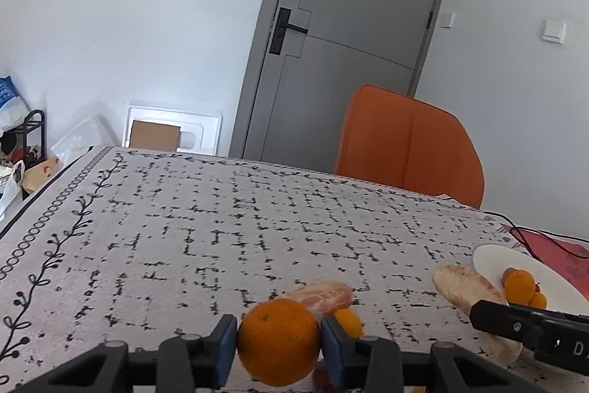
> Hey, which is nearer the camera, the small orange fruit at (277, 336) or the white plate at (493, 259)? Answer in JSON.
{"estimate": "small orange fruit"}
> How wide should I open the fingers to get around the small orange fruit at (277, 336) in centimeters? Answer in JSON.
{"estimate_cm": 3.3}
